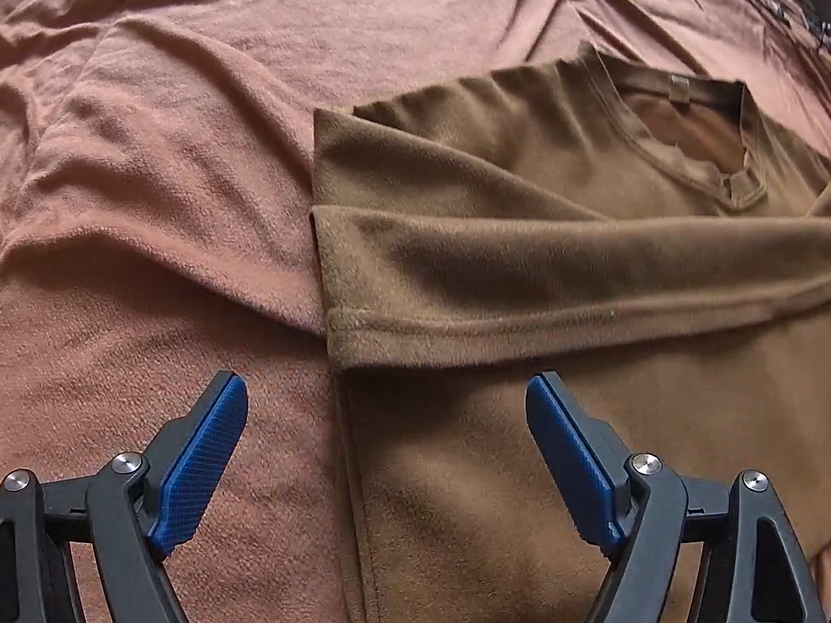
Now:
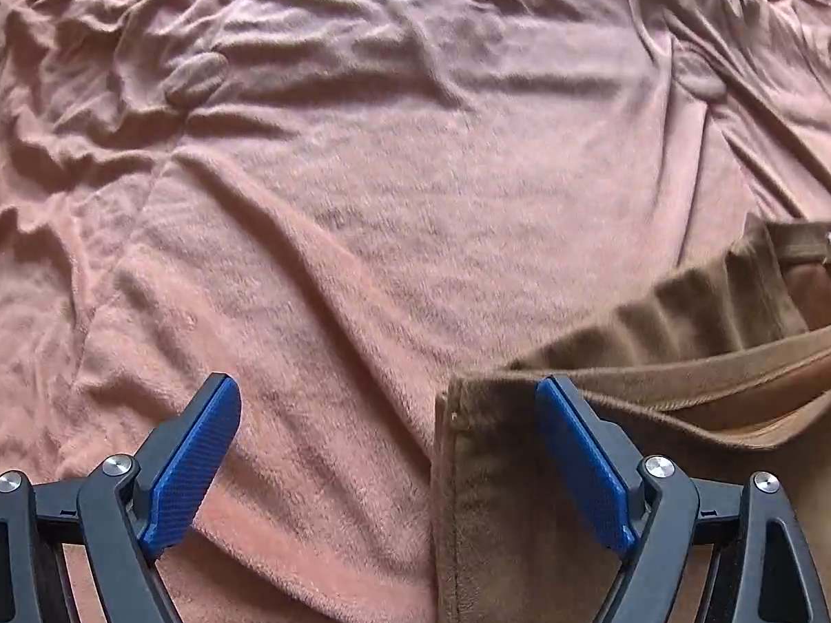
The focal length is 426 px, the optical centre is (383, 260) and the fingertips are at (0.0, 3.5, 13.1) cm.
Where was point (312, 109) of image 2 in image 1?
out of view
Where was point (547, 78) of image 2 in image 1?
out of view
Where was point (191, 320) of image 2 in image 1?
[130, 110]
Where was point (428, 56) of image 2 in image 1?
out of view
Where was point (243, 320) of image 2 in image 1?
[171, 108]
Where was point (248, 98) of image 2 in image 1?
out of view
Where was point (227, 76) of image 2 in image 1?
out of view
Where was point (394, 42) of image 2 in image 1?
out of view
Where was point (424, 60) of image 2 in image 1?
out of view
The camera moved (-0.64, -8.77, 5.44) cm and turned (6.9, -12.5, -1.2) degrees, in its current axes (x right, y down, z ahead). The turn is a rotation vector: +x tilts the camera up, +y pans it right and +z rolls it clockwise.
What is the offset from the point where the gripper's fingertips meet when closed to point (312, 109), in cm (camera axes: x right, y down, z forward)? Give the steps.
In image 1: out of view, so can't triangulate
Depth by eye ≈ 25.6 cm
Right of the camera ≈ -4.5 cm
Down from the camera ≈ -9.6 cm
Offset = (right, down, depth) - fingertips = (-4.5, -9.6, 25.6) - (0.0, 3.5, 13.1) = (-4.5, -13.1, 12.5) cm
Between the fingers? no
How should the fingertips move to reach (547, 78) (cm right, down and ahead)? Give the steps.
In image 1: out of view, so can't triangulate
Depth by eye ≈ 24.8 cm
Right of the camera ≈ 10.9 cm
Down from the camera ≈ -12.1 cm
Offset = (right, down, depth) - fingertips = (10.9, -12.1, 24.8) - (0.0, 3.5, 13.1) = (10.9, -15.6, 11.7) cm
Between the fingers? no
